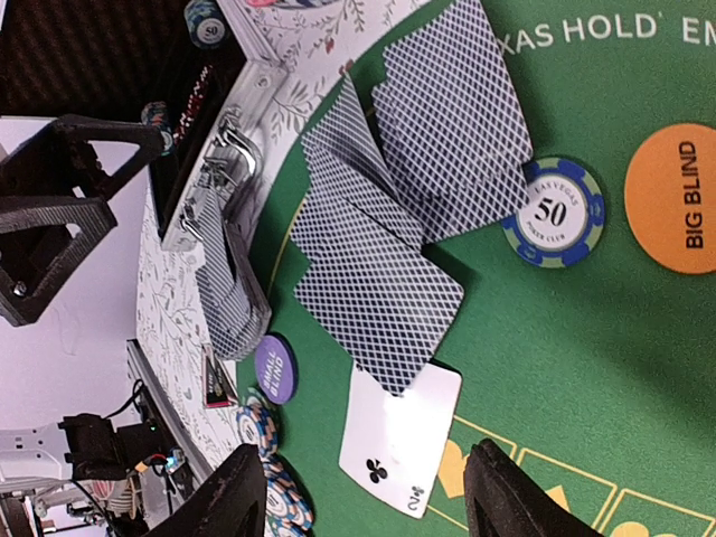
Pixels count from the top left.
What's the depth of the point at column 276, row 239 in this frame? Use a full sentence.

The point at column 276, row 239 is at a depth of 244 mm.

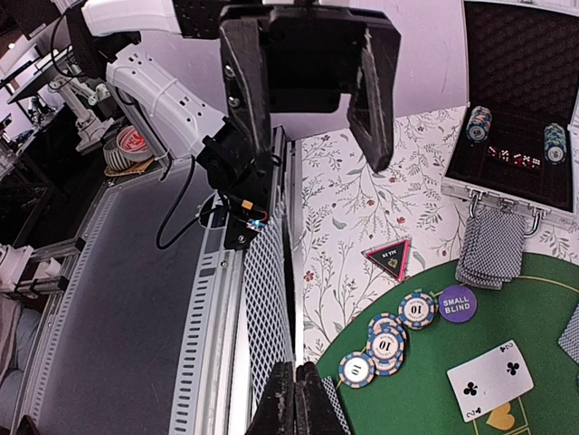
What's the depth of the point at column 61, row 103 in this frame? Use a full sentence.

The point at column 61, row 103 is at a depth of 2848 mm.

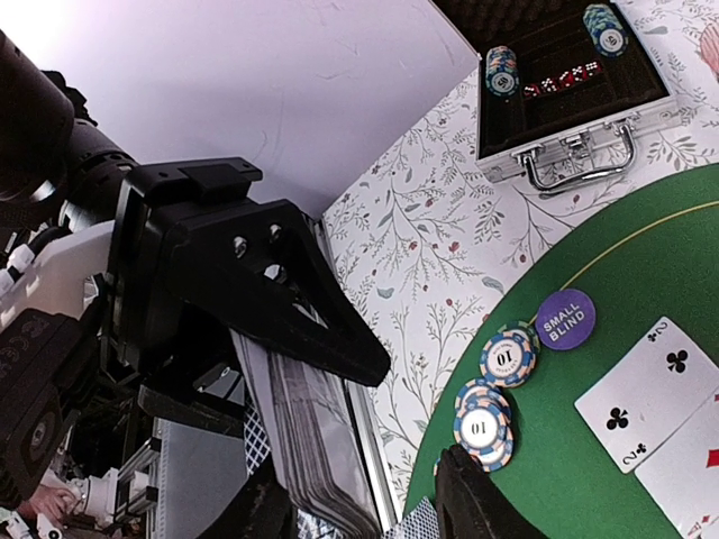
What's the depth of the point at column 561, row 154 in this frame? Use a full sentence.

The point at column 561, row 154 is at a depth of 306 mm.

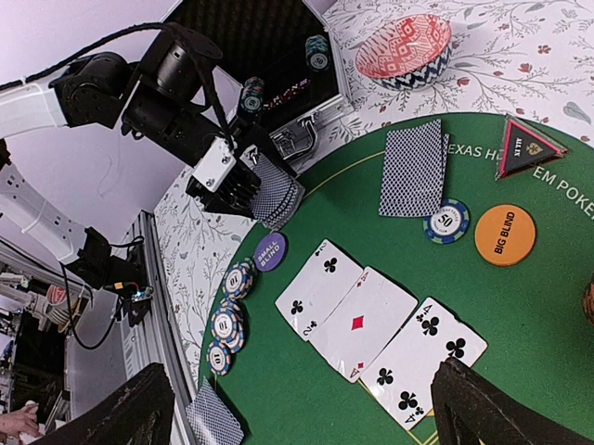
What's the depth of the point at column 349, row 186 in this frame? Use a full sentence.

The point at column 349, row 186 is at a depth of 328 mm.

